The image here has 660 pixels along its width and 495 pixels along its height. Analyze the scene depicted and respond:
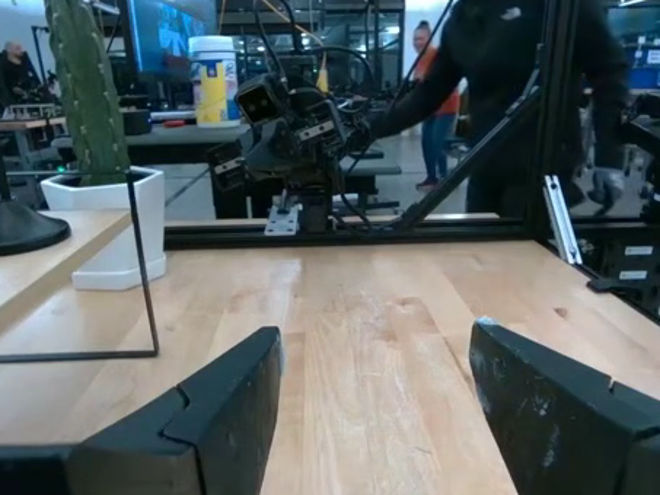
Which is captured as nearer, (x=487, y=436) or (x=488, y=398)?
(x=488, y=398)

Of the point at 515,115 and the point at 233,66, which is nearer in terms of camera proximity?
the point at 515,115

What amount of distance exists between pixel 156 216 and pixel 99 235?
305 millimetres

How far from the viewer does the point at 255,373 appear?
0.082 meters

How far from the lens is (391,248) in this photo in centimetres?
75.8

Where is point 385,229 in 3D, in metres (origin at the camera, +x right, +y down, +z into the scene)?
(0.090, -0.029, 0.775)

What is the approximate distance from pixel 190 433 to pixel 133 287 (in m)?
0.605

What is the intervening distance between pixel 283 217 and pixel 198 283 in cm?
25.6

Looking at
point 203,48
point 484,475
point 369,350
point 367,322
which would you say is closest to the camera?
point 484,475

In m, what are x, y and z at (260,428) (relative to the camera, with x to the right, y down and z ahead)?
(-0.013, 0.033, 0.086)

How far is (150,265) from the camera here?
24.98 inches

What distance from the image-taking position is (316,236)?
769mm

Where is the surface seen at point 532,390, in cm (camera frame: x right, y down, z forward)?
(3.4, 2.4, 7.9)

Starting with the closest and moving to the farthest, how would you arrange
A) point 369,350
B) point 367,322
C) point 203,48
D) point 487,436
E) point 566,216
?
point 487,436
point 369,350
point 367,322
point 566,216
point 203,48

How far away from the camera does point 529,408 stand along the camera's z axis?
0.080m

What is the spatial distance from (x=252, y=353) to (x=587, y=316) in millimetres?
532

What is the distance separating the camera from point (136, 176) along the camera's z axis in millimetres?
638

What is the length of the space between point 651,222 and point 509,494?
703 mm

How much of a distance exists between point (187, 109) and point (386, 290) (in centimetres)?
108.2

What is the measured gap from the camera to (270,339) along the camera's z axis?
9.5cm

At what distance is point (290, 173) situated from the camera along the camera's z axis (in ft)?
2.455

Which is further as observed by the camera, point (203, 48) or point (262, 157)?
point (203, 48)

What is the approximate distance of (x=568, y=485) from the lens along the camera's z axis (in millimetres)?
70
